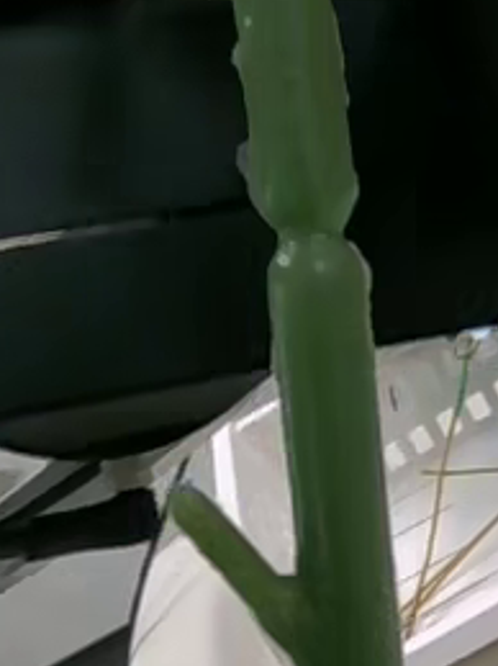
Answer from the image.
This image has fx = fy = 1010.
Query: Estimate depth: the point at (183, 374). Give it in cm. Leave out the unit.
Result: 12.0
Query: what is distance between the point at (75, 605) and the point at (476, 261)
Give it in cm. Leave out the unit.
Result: 254.3
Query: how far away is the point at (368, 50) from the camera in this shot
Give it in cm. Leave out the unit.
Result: 11.8
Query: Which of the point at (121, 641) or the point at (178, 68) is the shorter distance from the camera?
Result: point at (178, 68)
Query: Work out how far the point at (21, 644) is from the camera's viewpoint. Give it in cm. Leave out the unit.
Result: 256.0
